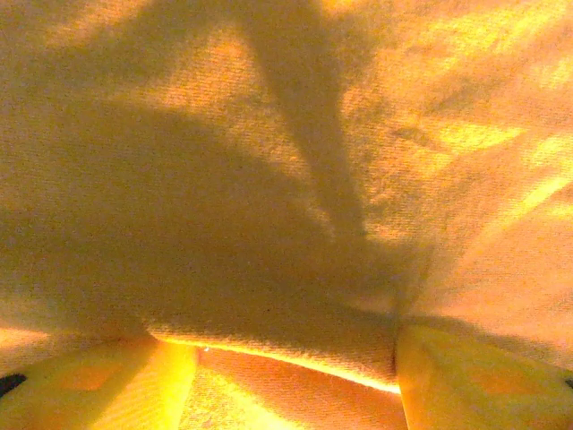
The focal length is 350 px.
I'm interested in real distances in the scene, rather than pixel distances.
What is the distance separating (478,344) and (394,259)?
0.03 metres

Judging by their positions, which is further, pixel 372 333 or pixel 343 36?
pixel 372 333

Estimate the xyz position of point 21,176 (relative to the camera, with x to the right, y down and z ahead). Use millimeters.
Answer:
(-54, -8, 70)

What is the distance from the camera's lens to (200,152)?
73 millimetres

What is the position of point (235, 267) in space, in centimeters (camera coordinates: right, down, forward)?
(-1.2, 1.2, 8.2)

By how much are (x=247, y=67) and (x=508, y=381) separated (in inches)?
3.13

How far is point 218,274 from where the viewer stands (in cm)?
8.2

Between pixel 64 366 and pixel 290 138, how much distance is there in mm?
65

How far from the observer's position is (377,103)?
77 millimetres

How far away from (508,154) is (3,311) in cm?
12.5

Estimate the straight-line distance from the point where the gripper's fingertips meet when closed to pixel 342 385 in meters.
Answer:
0.02

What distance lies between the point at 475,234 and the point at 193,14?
85 mm

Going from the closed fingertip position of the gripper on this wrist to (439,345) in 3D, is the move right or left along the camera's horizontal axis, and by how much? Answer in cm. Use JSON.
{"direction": "right", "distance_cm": 3.2}

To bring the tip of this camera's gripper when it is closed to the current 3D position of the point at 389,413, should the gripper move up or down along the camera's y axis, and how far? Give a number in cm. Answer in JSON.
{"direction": "down", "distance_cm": 2.4}

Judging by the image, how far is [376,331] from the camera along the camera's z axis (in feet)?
0.31

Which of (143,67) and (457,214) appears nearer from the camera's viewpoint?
(143,67)

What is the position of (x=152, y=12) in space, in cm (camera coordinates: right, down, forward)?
(-2.5, -3.8, 6.4)

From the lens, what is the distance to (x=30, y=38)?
0.207 feet

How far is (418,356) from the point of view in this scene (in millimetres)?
78

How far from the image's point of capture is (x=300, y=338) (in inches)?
3.43

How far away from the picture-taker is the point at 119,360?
0.07 m

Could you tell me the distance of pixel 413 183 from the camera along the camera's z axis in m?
0.09

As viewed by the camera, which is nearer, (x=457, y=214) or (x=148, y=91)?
(x=148, y=91)

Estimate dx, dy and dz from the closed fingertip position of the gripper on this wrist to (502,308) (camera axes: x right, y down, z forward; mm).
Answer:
(63, -6, 9)

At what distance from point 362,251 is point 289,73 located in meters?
0.04
